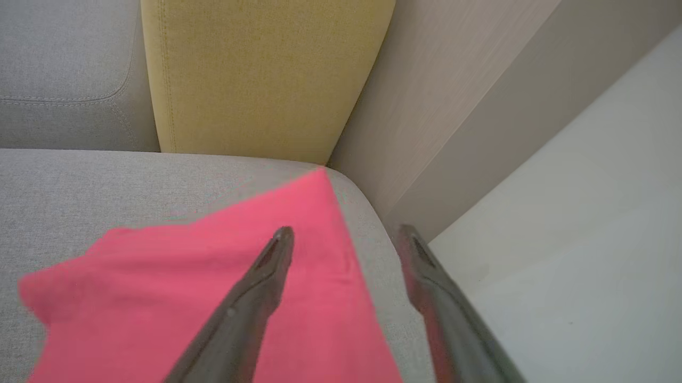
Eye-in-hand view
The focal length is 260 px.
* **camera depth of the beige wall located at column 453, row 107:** 31.0 centimeters.
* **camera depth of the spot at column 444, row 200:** 43.2 centimeters.
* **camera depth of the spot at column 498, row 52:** 26.2 centimeters.
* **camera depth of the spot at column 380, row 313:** 27.9 centimeters.
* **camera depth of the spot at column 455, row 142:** 32.5 centimeters.
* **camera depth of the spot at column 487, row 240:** 45.1 centimeters.
